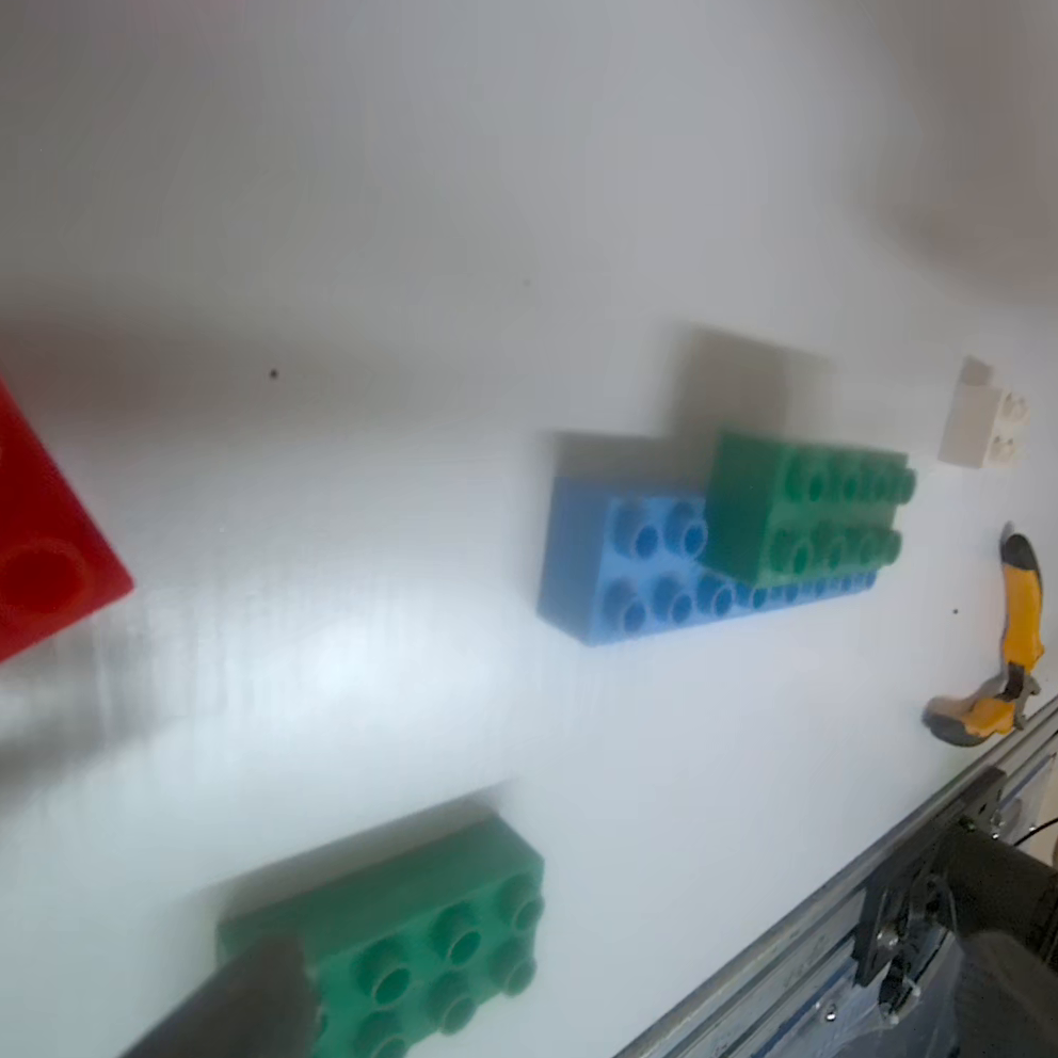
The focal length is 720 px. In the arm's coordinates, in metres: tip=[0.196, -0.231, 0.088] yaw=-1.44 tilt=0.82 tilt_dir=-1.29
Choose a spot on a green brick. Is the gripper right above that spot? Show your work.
Green brick: at (414, 932)
Going straight down, the gripper lands at: (362, 738)
Error right in the image ≈ -0.002 m
Error up in the image ≈ -0.034 m
Image right, in the arm's axes = (cos(yaw), sin(yaw)) = (cos(-1.44), sin(-1.44)) = (0.130, -0.991)
Image up, in the arm's axes = (-sin(yaw), cos(yaw)) = (0.991, 0.130)
Move = error right × image right + error up × image up = -0.002 × (0.130, -0.991) + (-0.034) × (0.991, 0.130) = (-0.034, -0.002) m
Target = tip + move = (0.196, -0.231) + (-0.034, -0.002) = (0.162, -0.233) m
Distance to move = √((-0.034)² + (-0.002)²) = 0.034 m
Lined up (within 0.02 m)? 0.034 ≥ 0.02, so no
